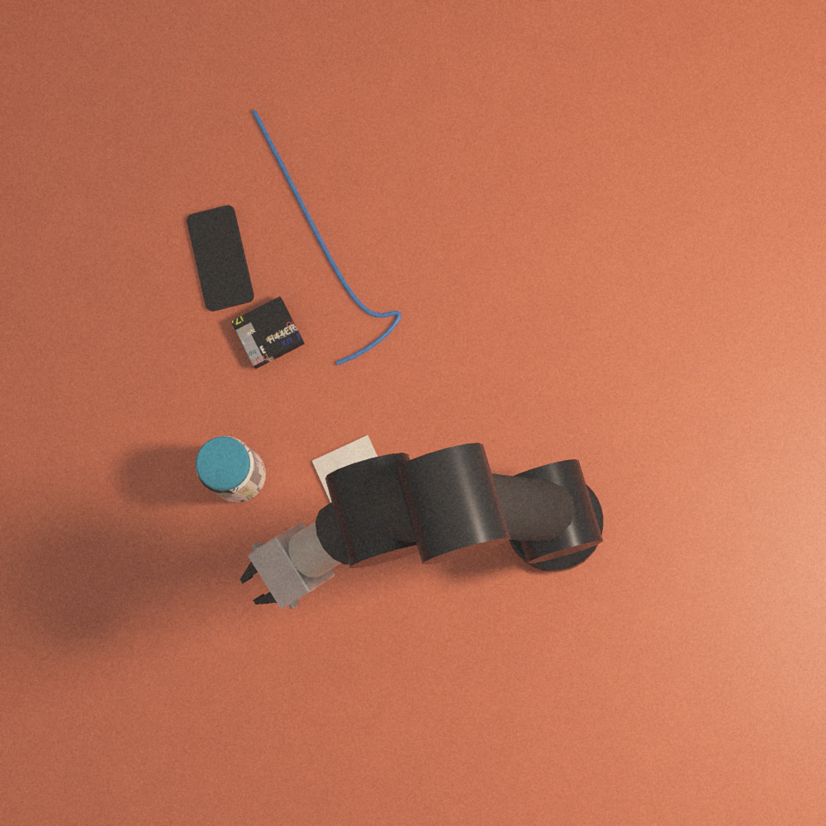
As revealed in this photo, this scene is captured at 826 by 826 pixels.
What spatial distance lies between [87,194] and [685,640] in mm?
1039

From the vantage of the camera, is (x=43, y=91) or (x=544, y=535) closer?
(x=544, y=535)

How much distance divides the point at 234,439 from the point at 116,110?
54.0 centimetres

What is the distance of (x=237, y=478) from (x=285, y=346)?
0.743 feet

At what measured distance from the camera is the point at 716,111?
2.748 m

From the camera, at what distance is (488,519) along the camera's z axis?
6.982 ft

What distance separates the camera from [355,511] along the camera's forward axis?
2.243m

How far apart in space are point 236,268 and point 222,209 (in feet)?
0.289

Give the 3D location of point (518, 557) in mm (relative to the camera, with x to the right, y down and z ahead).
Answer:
(142, 194, 2674)

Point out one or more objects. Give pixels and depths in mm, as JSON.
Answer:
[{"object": "phone", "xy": [220, 258], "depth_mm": 2765}, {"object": "jar", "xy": [230, 468], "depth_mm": 2593}]

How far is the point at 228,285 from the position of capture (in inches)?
108.57

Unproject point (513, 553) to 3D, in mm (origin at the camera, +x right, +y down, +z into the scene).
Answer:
(135, 189, 2676)

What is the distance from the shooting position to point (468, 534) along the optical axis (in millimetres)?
2115

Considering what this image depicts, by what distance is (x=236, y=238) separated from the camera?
276.7 cm

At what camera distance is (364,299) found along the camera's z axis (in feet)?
9.013

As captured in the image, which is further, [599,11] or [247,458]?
[599,11]

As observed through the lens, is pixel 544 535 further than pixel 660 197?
No

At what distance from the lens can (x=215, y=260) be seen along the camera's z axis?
2.765 metres
